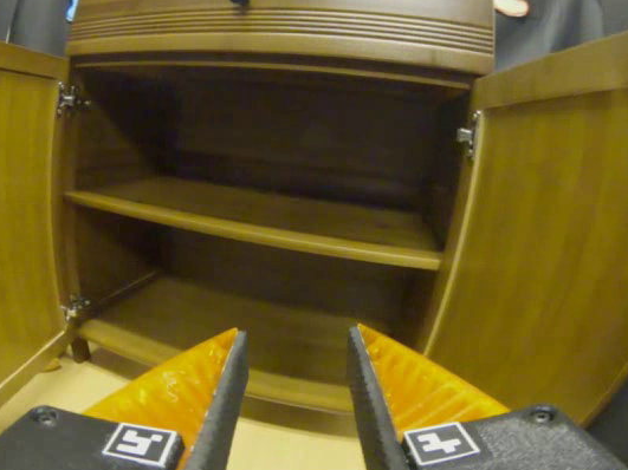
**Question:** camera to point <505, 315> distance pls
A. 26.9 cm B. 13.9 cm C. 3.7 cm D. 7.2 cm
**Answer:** A.

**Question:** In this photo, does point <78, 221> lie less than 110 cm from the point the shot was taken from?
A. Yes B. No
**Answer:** A.

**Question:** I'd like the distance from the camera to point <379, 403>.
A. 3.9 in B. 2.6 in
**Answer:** A.

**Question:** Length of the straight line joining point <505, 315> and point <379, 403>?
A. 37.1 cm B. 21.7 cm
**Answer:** B.

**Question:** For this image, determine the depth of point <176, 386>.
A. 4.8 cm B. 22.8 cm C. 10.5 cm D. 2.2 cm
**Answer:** C.

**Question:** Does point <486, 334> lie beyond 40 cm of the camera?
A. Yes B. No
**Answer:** B.

